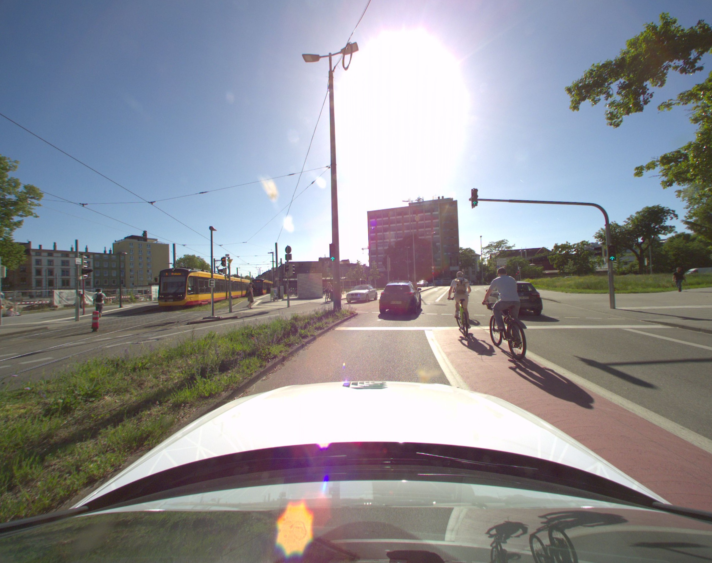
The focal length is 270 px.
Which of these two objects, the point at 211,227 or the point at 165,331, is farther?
the point at 211,227

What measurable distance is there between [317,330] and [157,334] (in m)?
6.13

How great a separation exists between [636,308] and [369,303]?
14.0 metres

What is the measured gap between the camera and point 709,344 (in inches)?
241

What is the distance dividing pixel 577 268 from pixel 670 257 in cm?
2480

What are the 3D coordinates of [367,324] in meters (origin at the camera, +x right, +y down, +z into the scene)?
(0.26, 1.61, 9.68)

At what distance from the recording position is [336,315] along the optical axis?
1078cm

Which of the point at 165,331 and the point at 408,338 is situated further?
the point at 165,331

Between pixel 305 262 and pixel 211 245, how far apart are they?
177 ft

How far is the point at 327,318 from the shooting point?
955cm

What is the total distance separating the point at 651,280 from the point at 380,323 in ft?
98.9

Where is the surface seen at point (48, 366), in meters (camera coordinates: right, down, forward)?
(-6.67, 1.83, 5.68)

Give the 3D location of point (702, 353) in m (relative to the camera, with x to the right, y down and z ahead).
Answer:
(6.93, 1.47, 5.40)

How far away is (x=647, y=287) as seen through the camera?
21.8 m

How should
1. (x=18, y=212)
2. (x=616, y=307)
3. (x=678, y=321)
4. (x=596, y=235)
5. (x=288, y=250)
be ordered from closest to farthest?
(x=678, y=321), (x=616, y=307), (x=288, y=250), (x=18, y=212), (x=596, y=235)

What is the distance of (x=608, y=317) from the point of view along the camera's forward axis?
1045 centimetres

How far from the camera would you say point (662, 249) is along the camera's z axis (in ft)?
236

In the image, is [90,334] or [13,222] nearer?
[90,334]

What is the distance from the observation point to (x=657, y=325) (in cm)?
864

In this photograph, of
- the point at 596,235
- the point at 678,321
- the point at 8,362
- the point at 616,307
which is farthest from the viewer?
the point at 596,235

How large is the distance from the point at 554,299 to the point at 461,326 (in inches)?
605

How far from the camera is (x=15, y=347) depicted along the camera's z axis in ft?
27.0

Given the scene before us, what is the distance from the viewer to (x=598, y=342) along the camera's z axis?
6.41 meters
